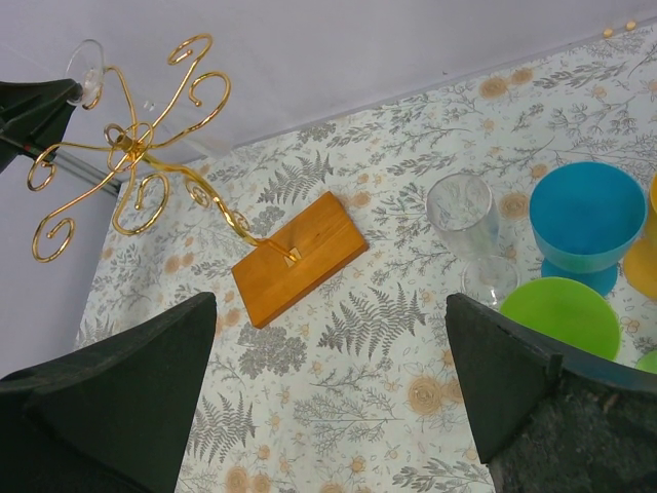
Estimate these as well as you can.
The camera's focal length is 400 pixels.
Between the surface at (592, 308) and the surface at (602, 125), the more distant from the lens is the surface at (602, 125).
In camera coordinates, the surface at (419, 205) has a depth of 581 millimeters.
Measured from the camera, the surface at (235, 471) is 556 millimeters away.
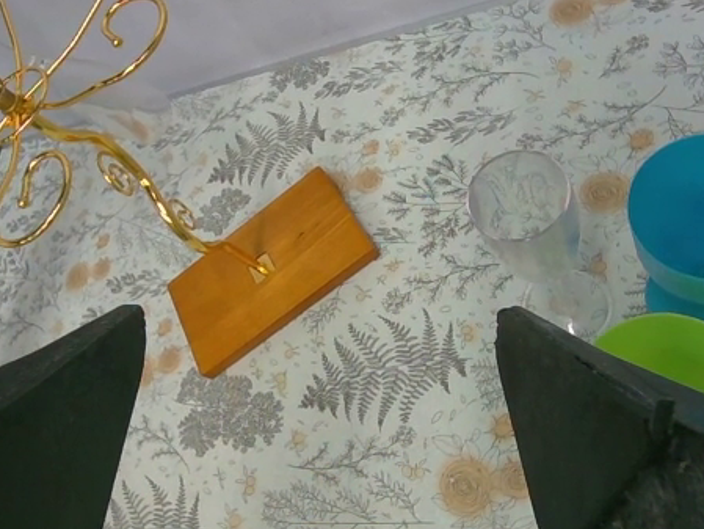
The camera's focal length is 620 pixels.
Between the surface at (629, 339) and the surface at (538, 466), the more distant from the lens is the surface at (629, 339).
In camera coordinates, the surface at (206, 60) has a depth of 759 millimeters.
Measured from the camera, the surface at (543, 181) is 326 millimeters away.
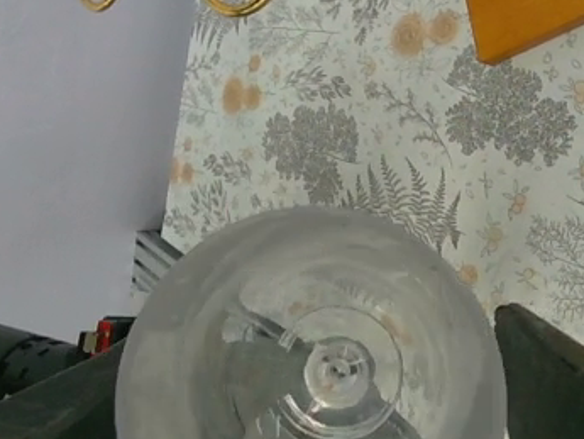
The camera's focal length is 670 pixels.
Between the surface at (572, 417) and the surface at (19, 66), the more distant from the lens is the surface at (19, 66).
In camera coordinates, the surface at (122, 283) has a depth of 1033 millimeters.
Measured from the camera, the surface at (19, 258) is 925 millimeters away.
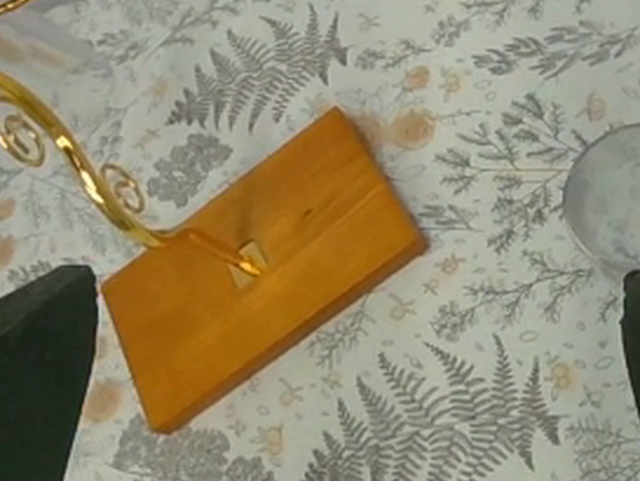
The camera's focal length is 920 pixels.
Between the surface at (69, 226) and the surface at (467, 97), the more distant from the lens is the surface at (69, 226).
In camera coordinates, the surface at (83, 343) has a depth of 147 millimeters.
Measured from the camera, the surface at (127, 59) is 761 millimeters away.
